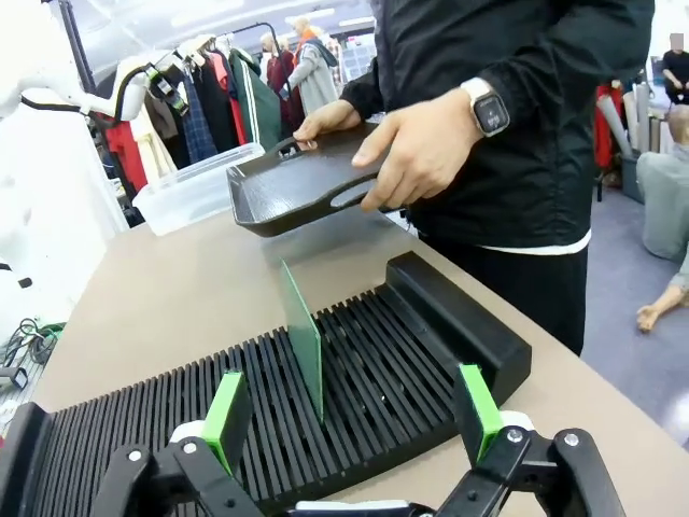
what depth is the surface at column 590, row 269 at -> It's 174.7 cm away.
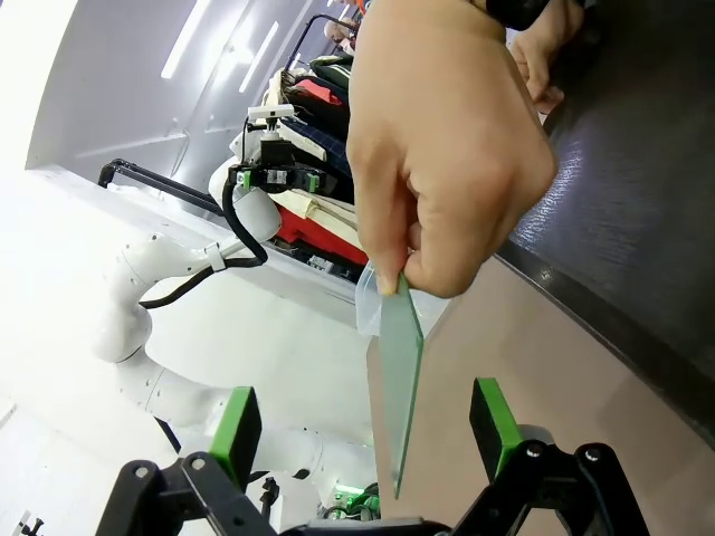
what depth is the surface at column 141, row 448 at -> It's 224.1 cm away.
